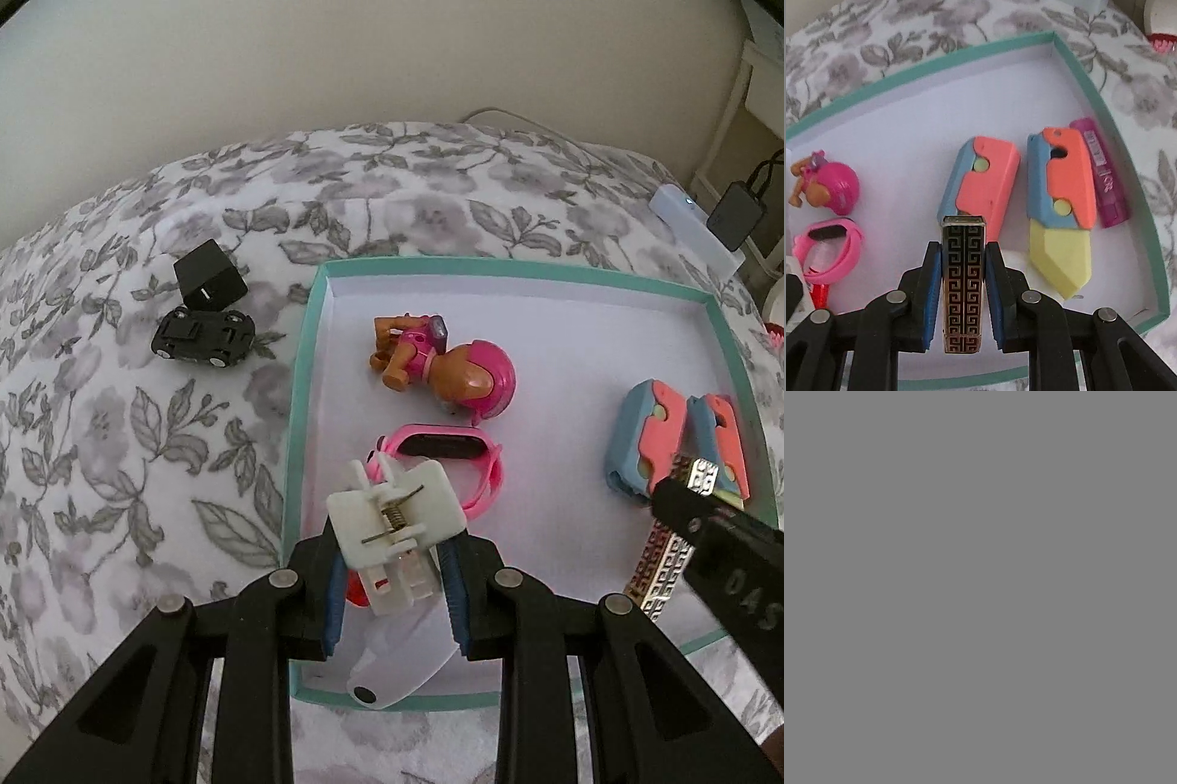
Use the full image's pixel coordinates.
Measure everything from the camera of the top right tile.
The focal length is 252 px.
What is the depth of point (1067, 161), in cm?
14.4
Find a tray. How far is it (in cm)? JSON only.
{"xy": [1111, 124], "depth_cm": 14.8}
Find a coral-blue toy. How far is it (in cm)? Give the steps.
Position in the image: (982, 181)
Opposite edges: (950, 177), (1010, 194)
Size in pixels = √((1010 − 950)² + (194 − 177)²) = 62 px
True size ≈ 4.2 cm
Distance from the camera = focal length × true size ÷ size in pixels = 252 × 4.2 ÷ 62 = 17.1 cm
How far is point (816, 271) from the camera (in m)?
0.17
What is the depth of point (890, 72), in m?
0.24
